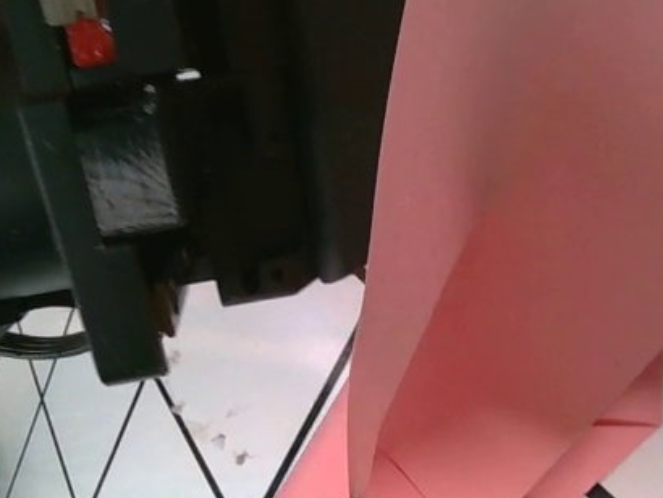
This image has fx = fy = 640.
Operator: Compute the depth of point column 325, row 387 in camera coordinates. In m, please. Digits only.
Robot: 0.190
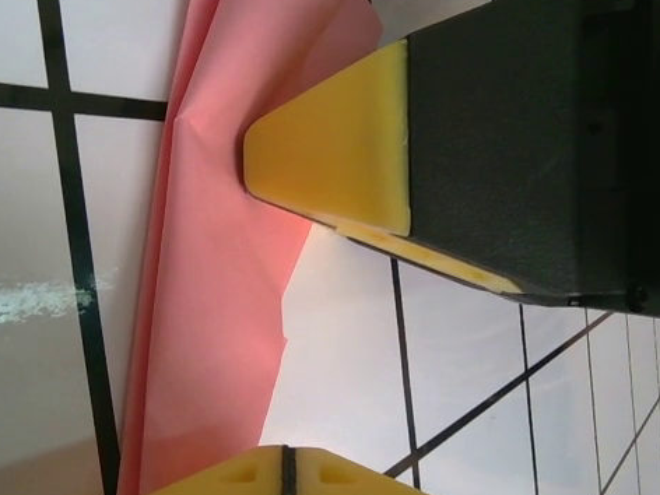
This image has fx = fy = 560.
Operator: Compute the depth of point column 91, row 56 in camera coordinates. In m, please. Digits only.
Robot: 0.097
